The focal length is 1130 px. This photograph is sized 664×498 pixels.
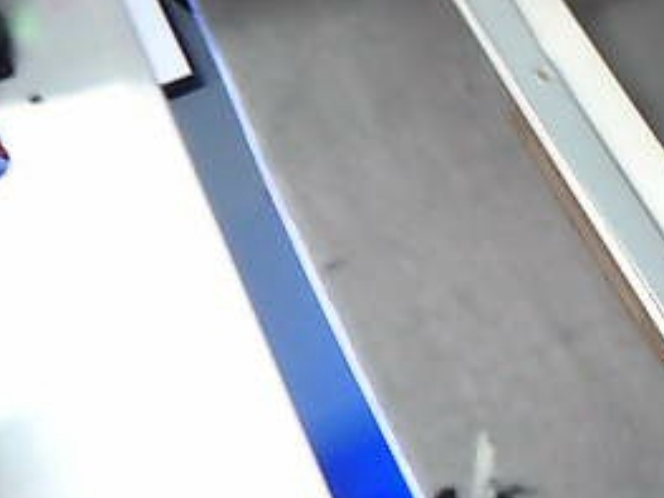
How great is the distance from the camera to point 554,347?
1.471 ft

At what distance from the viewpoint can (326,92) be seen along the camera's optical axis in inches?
20.42

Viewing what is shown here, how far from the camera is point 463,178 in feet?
1.607

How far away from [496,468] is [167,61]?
243mm

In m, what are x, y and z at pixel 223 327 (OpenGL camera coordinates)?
(-0.043, -0.032, -0.468)

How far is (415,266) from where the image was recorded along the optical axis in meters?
0.473

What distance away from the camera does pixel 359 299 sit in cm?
46.9

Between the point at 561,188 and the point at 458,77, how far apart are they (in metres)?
0.074

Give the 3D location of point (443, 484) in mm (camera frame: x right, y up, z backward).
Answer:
(42, -90, -428)

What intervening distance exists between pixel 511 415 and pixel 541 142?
127 mm

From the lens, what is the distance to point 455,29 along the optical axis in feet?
1.731

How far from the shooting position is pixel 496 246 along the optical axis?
473 millimetres

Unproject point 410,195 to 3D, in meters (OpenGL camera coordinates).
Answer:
(0.033, 0.023, -0.489)

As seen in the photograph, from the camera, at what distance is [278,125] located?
51.3cm

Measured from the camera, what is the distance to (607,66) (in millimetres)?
508
